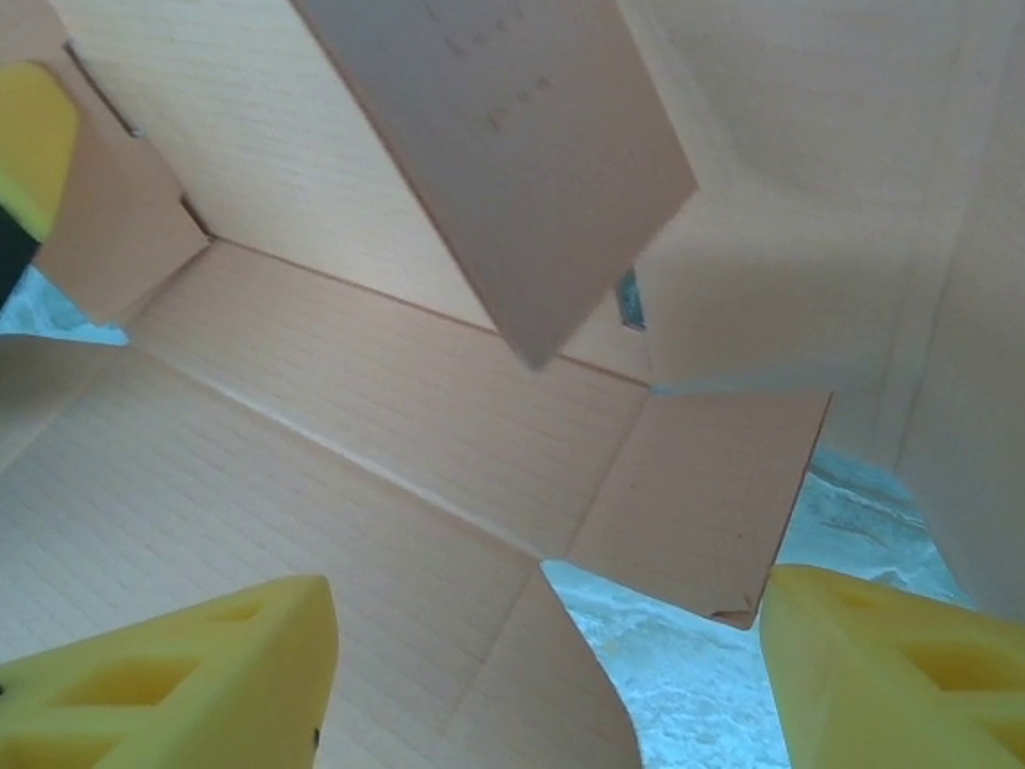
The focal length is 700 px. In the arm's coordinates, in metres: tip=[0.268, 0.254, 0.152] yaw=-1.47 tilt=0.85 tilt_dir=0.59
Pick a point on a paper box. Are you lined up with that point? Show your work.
Paper box: at (316, 406)
Where the gripper would land if lowered vertically: (622, 591)
Error right in the image: about -0.072 m
Error up in the image: about 0.037 m
Image right, in the arm's axes = (cos(yaw), sin(yaw)) = (cos(-1.47), sin(-1.47)) = (0.101, -0.995)
Image up, in the arm's axes = (-sin(yaw), cos(yaw)) = (0.995, 0.101)
Move = error right * image right + error up * image up = -0.072 * (0.101, -0.995) + 0.037 * (0.995, 0.101) = (0.030, 0.075) m
New position = tip + move = (0.268, 0.254) + (0.030, 0.075) = (0.298, 0.329) m
Length of the move = sqrt(0.030^2 + 0.075^2) = 0.081 m
Lined up (within 0.02 m)? 0.081 >= 0.02, so no
